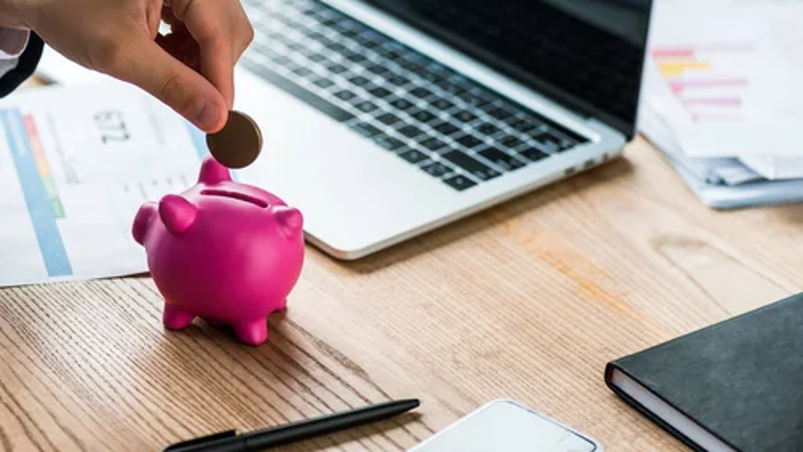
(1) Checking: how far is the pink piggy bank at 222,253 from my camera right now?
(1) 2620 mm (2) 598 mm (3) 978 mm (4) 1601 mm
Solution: 3
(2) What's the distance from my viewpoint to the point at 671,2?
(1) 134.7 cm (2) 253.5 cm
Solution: 1
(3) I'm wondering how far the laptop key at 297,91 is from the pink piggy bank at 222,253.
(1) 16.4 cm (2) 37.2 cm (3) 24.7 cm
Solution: 3
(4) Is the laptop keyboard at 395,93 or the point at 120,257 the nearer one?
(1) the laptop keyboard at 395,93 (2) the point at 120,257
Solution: 2
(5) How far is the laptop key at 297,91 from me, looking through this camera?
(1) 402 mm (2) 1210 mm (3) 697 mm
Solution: 2
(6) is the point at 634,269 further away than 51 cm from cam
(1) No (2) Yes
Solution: 2
